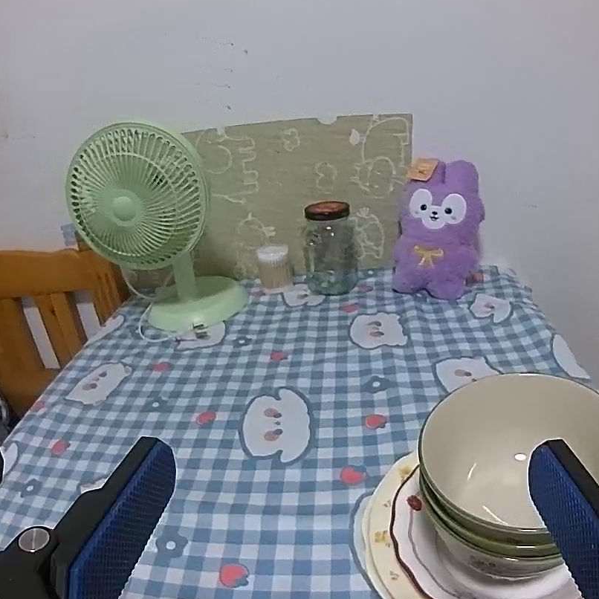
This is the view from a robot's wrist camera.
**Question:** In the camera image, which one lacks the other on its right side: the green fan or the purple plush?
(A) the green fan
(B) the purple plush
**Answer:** (B) the purple plush

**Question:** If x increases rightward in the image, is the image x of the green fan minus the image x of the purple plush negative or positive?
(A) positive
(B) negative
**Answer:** (B) negative

